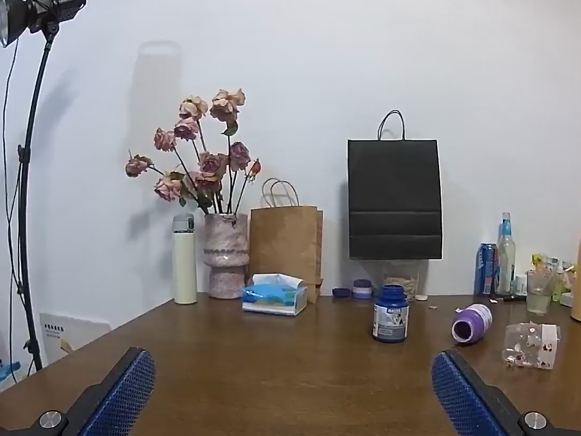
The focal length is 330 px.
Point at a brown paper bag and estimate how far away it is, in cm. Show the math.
Position in the image: (284, 234)
Opposite edges: (249, 241), (321, 241)
Apparent span = 321 - 249 = 72 px
True span ≈ 21.2 cm
Depth = focal length · true span / apparent span = 330 · 21.2 / 72 = 97.2 cm
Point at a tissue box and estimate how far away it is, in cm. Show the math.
Position in the image: (275, 294)
Opposite edges: (242, 290), (306, 297)
Apparent span = √((306 - 242)² + (297 - 290)²) = 64 px
True span ≈ 15.1 cm
Depth = focal length · true span / apparent span = 330 · 15.1 / 64 = 77.9 cm
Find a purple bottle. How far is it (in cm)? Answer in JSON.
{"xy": [470, 325], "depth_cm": 49.8}
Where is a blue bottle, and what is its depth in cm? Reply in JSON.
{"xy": [390, 303], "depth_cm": 55.7}
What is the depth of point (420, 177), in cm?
80.7
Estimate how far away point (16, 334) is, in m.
1.12
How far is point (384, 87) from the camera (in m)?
0.92
